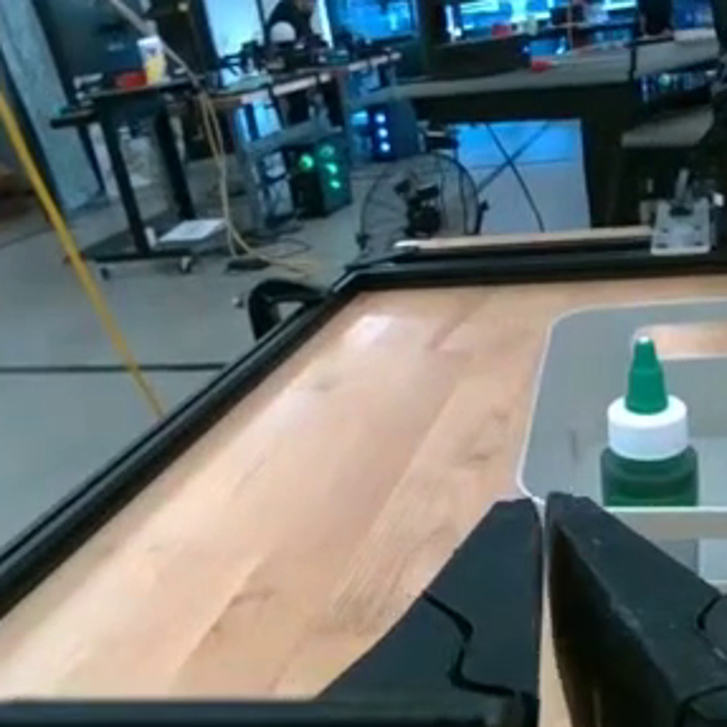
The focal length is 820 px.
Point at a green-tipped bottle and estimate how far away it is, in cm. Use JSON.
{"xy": [649, 462], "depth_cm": 28.5}
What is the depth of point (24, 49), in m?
4.863
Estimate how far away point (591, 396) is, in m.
0.452
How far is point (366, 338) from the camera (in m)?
0.695
